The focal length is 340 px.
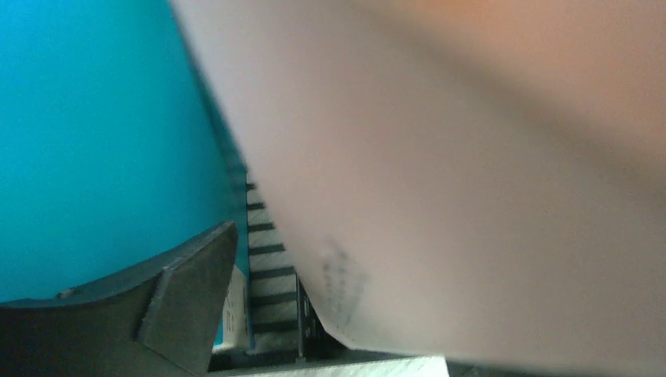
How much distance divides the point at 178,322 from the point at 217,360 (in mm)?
237

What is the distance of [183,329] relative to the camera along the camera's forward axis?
98 mm

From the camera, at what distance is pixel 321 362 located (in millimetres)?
282

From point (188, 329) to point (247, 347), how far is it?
218 mm

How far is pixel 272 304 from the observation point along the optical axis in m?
0.307

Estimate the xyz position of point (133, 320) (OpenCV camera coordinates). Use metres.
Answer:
(-0.044, 0.029, 0.073)

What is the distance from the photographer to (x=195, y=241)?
0.119m

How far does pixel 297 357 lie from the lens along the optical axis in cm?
28.7

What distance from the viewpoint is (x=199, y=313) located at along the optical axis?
0.362 ft

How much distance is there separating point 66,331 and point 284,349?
262 mm

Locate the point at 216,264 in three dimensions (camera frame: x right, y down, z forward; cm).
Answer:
(-4.3, 2.8, 12.5)

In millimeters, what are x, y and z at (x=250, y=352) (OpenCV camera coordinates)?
(-72, 142, 294)

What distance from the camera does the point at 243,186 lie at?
1.149ft

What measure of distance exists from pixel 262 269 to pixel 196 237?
8.20 inches

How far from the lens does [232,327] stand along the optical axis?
11.86 inches

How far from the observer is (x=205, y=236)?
12.4 centimetres
